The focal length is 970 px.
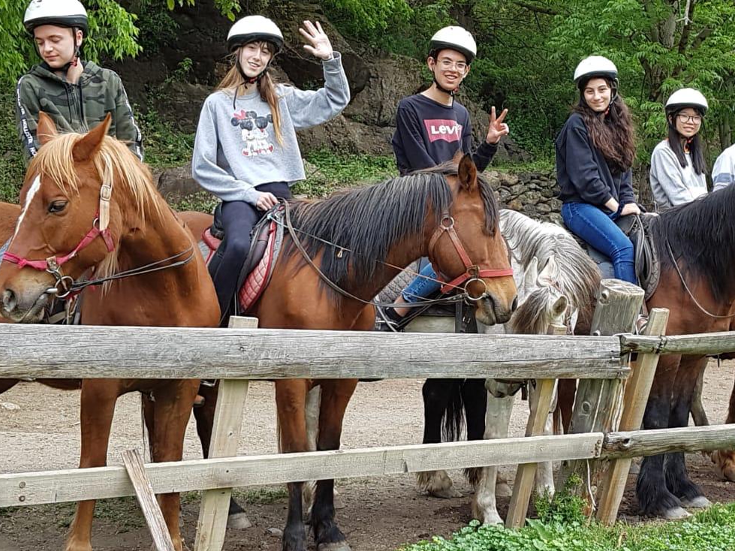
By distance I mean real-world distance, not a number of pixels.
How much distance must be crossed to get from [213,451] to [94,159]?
1339 millimetres

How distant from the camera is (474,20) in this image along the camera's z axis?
23642 millimetres

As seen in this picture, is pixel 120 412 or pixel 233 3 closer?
pixel 120 412

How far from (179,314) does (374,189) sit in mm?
1258

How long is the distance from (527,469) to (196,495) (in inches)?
98.0

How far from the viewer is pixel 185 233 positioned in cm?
472

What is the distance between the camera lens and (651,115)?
15820 millimetres

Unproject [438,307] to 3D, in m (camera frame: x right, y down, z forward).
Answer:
(0.45, 0.20, 6.24)

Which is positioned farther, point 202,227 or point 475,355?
point 202,227

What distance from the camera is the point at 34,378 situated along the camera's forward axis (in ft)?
12.7

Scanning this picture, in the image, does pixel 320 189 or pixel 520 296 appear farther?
pixel 320 189

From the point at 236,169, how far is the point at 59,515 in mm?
2394

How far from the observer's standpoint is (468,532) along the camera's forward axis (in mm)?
4925

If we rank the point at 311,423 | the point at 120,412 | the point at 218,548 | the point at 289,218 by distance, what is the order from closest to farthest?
1. the point at 218,548
2. the point at 289,218
3. the point at 311,423
4. the point at 120,412

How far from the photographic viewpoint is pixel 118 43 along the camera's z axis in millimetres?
12599

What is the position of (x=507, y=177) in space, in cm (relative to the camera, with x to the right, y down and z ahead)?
(297, -207, 2039)

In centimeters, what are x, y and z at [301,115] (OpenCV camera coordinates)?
(-39, -95, 586)

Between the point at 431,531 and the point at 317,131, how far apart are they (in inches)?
622

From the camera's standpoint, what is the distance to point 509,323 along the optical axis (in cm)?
588

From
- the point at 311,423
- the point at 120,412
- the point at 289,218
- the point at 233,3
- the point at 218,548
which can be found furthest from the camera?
the point at 233,3

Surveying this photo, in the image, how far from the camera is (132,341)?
3.97 metres

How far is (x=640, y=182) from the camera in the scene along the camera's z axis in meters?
17.9

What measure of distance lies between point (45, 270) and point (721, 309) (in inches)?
175
